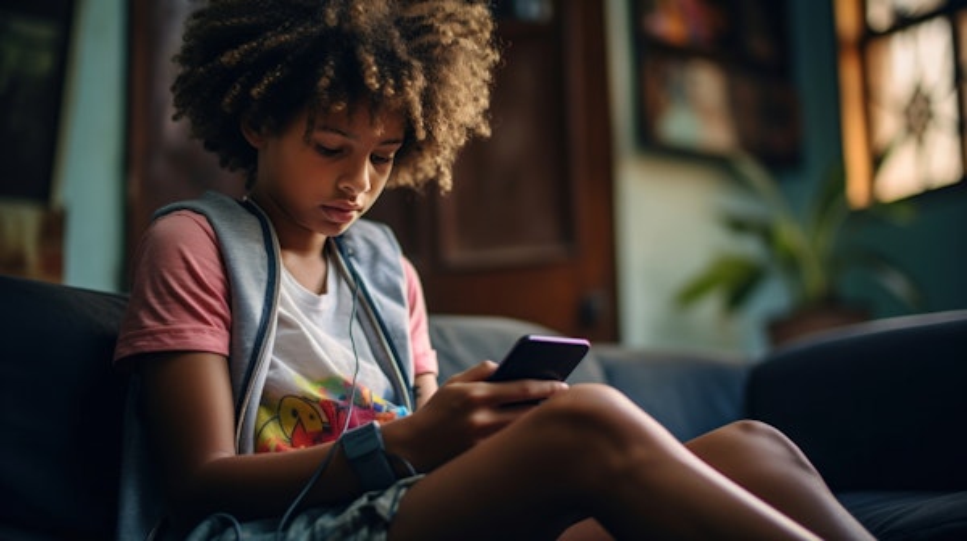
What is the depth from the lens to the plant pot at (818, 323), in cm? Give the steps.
Edges: (768, 336), (865, 309)
True size across the line of sight ≈ 38.0 cm
Apparent size = √((865 − 768)² + (336 − 309)²) = 101 px
Focal length ≈ 1020 px
Distance from the camera = focal length × true size / apparent size = 1020 × 38.0 / 101 = 383.8 cm
